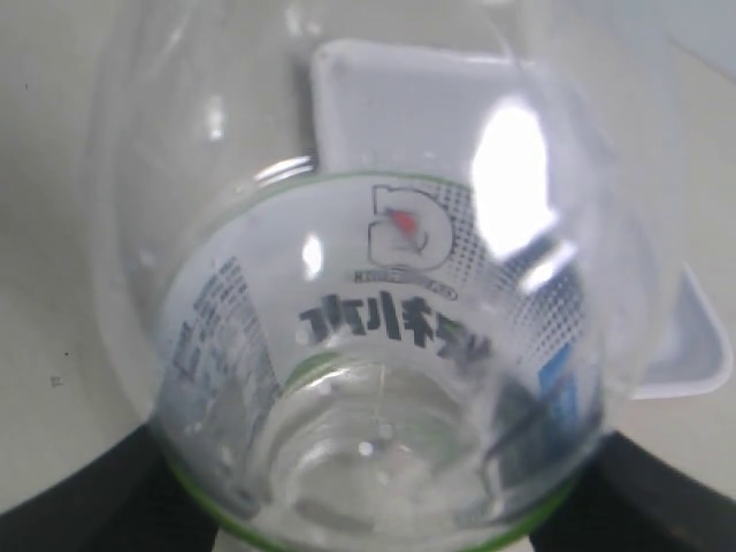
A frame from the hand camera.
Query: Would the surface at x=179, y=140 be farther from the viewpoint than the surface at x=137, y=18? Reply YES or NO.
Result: NO
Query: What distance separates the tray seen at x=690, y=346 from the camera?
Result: 28.0 centimeters or so.
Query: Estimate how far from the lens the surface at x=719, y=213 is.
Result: Approximately 34.3 centimeters.
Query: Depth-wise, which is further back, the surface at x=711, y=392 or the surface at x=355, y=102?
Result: I'd go with the surface at x=355, y=102.
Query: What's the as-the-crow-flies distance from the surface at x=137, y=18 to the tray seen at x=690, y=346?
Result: Estimated: 34.8 centimeters.
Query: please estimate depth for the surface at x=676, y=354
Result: 27.6 centimeters.
